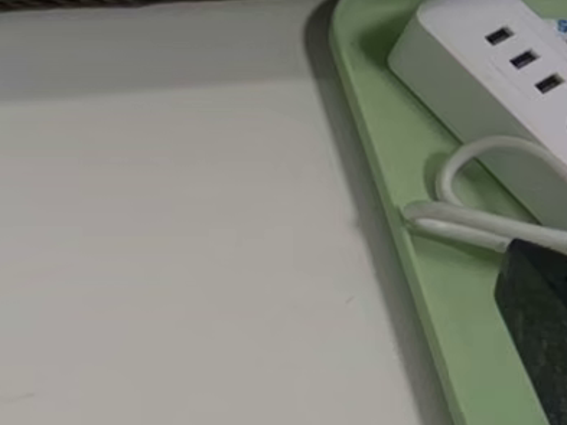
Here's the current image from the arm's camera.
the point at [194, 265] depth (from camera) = 0.348 meters
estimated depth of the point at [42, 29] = 0.391 meters
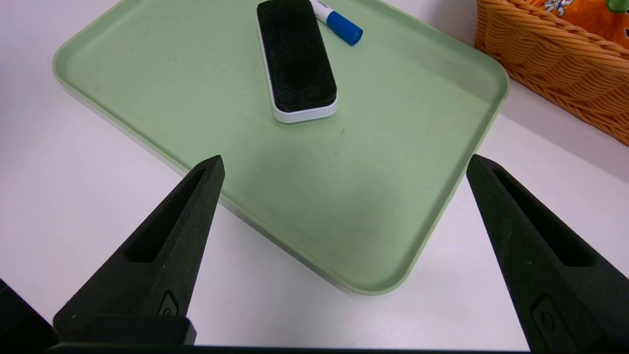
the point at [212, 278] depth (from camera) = 0.245 meters
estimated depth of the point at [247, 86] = 0.309 meters
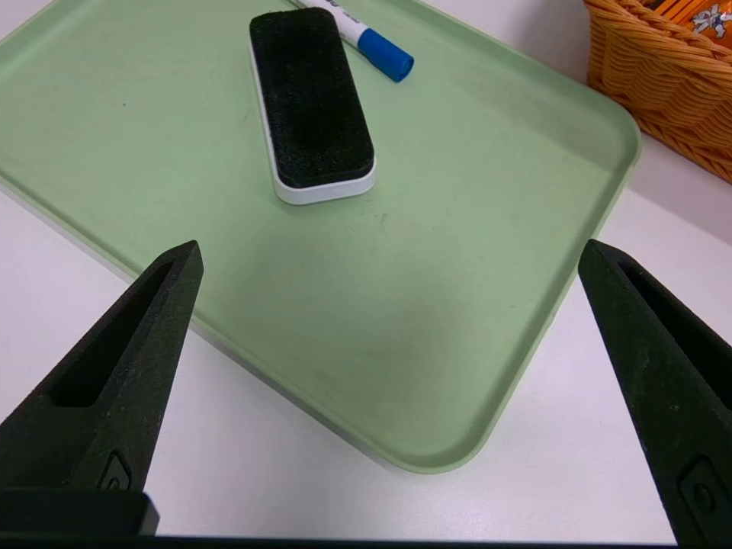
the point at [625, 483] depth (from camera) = 0.250 meters
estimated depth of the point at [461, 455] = 0.243 meters
